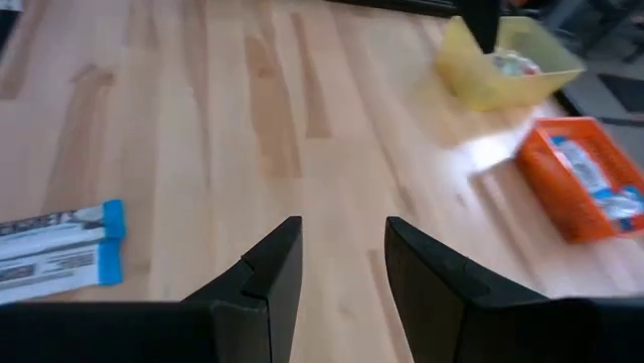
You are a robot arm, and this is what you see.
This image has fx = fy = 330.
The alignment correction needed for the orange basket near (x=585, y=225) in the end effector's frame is 10.4 inches to the right and 4.2 inches down.
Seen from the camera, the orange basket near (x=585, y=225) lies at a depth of 13.3 inches.
